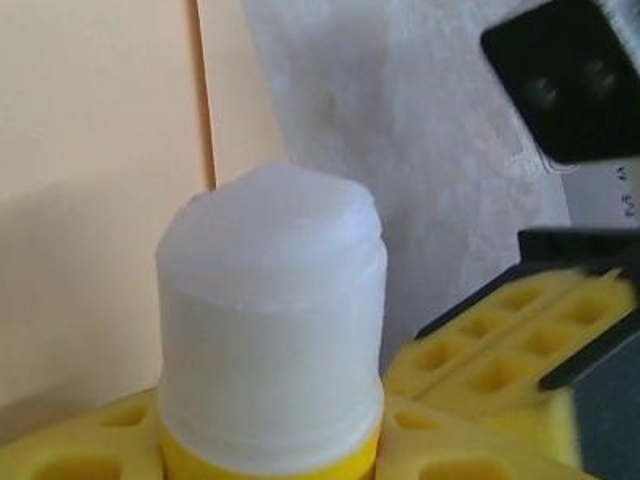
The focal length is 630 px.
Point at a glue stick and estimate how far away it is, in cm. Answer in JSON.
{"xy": [271, 263], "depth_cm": 5.4}
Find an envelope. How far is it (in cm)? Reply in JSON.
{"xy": [5, 87], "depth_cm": 9.4}
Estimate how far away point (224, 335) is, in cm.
5.6
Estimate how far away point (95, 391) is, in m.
0.098
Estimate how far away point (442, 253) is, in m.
0.244
